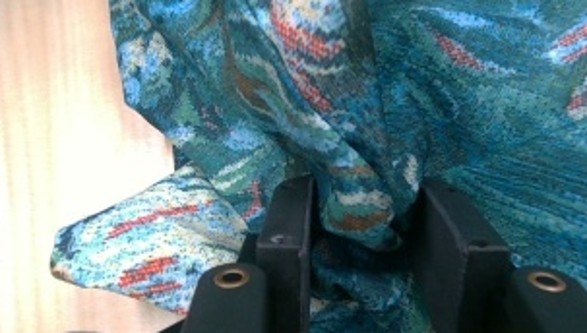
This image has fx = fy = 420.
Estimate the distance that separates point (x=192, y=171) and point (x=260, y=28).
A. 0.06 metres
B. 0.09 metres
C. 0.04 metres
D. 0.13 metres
C. 0.04 metres
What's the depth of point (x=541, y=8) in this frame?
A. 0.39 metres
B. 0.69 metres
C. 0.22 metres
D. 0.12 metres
D. 0.12 metres
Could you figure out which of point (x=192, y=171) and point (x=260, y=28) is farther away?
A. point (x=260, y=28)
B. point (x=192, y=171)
B. point (x=192, y=171)
